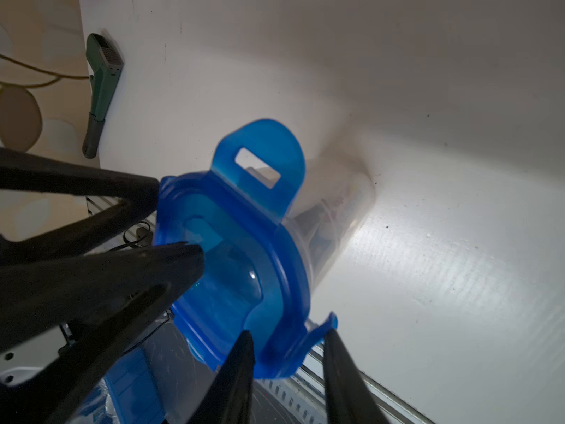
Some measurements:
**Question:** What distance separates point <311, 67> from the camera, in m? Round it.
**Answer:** 0.20 m.

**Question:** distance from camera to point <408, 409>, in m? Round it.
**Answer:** 0.23 m.

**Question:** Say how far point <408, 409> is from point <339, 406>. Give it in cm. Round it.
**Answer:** 23 cm.

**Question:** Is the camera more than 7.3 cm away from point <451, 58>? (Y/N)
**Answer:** Y.

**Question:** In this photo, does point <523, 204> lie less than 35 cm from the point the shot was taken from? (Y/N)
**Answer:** Y.

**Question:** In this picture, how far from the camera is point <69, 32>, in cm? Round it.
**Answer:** 41 cm.

